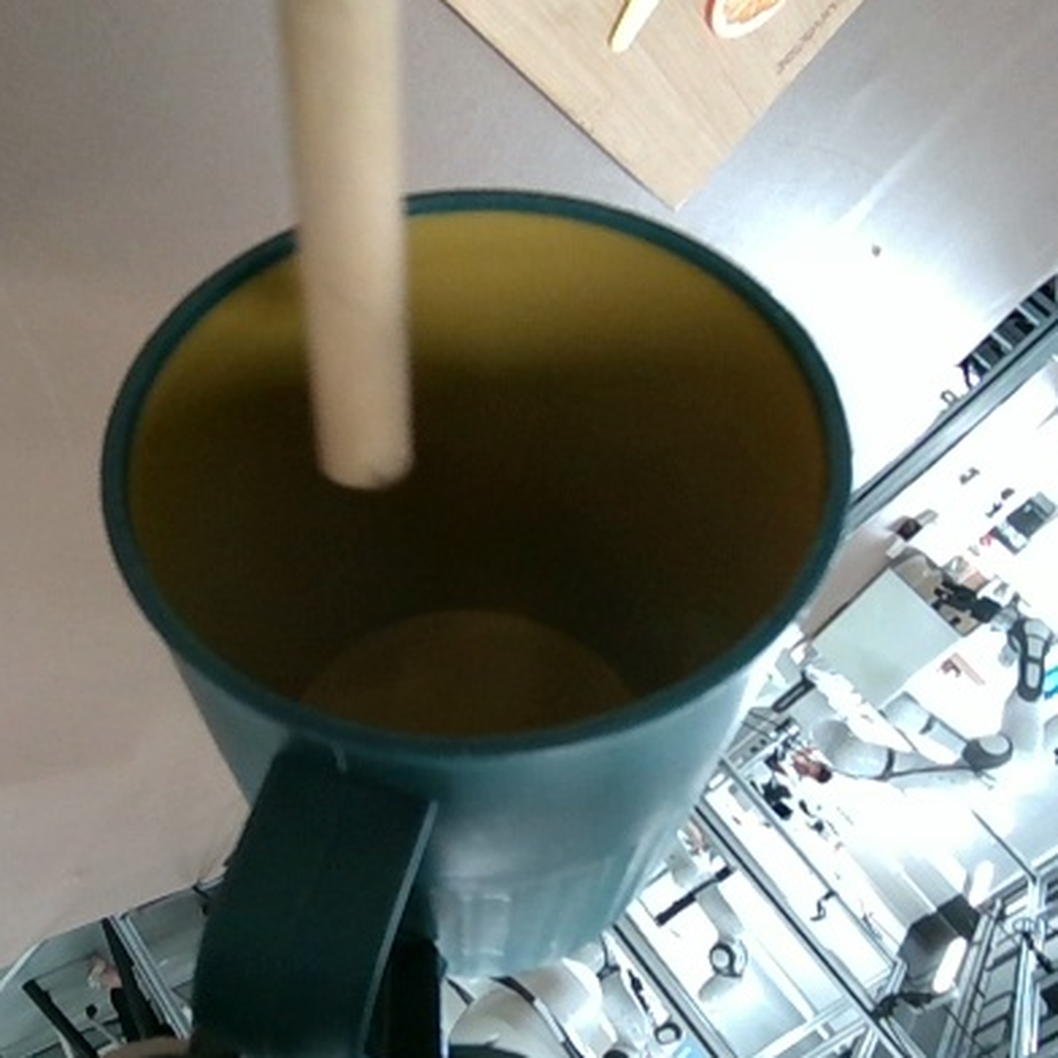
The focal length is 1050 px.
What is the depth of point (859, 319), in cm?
106.3
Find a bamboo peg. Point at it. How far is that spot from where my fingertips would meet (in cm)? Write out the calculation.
Where the fingertips would meet: at (328, 1038), depth ≈ 16.4 cm
Bamboo peg: at (344, 228), depth ≈ 10.3 cm
Forward = object depth - fingertip depth = 10.3 - 16.4 = -6.1 cm
Right of the fingertips ≈ 0.5 cm
Down from the fingertips ≈ -10.3 cm
Straight-line distance = √(forward² + right² + down²) = √((-6.1)² + 0.5² + (-10.3)²) = 12.0 cm
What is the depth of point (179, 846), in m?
1.043
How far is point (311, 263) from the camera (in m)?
0.110
